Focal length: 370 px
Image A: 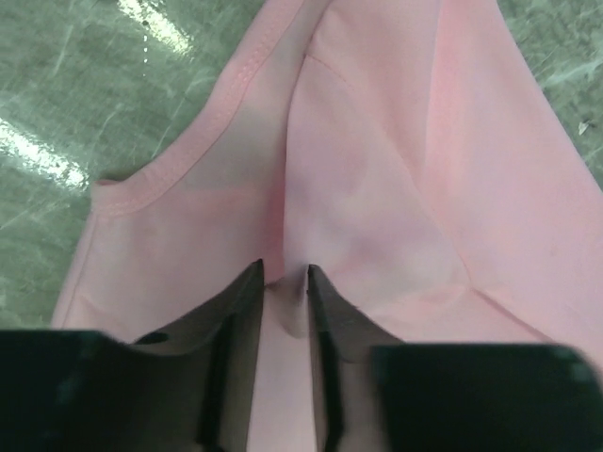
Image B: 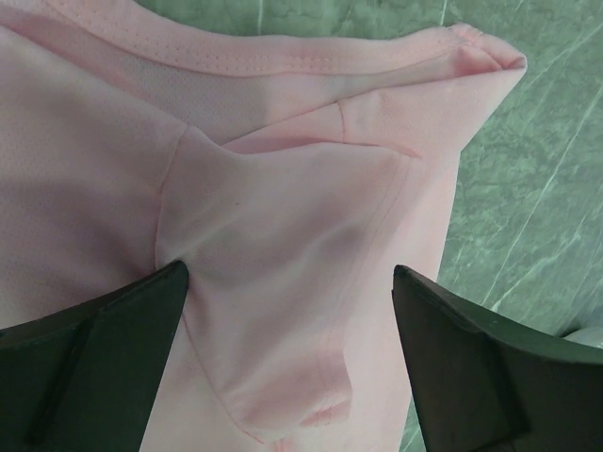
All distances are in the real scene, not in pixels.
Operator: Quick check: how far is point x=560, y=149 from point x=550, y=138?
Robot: 0.9 inches
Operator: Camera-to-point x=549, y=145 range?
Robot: 11.2 inches
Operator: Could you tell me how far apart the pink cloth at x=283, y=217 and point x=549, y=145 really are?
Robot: 9.6 inches
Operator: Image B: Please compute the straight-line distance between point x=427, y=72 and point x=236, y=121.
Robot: 4.0 inches
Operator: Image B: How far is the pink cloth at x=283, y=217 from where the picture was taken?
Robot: 6.3 inches
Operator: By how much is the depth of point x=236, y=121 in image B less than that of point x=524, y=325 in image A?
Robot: 6.6 inches
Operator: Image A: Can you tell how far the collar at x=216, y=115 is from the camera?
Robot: 6.8 inches
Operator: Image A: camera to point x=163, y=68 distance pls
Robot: 6.2 inches
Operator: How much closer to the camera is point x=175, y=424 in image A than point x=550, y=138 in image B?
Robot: 8.7 inches
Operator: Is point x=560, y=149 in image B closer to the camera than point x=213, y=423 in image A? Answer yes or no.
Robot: no
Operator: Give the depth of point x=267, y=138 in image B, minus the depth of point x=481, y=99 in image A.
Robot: -2.8 inches
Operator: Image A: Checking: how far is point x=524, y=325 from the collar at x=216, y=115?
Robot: 11.7 inches
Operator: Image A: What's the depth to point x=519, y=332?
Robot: 12.2 inches
